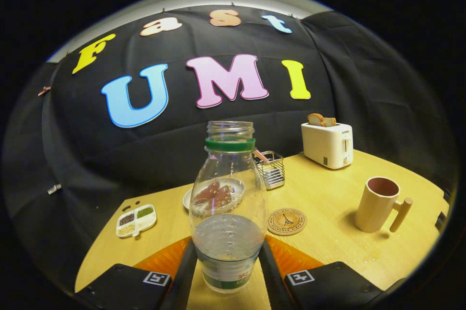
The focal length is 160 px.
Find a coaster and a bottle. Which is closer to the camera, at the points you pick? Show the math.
Coaster: at (287, 219), depth ~ 31.7 cm
Bottle: at (227, 209), depth ~ 9.2 cm
Depths: 9.2 < 31.7
Closer: bottle
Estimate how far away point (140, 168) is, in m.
0.604
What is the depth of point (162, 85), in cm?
51.4
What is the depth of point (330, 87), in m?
0.785
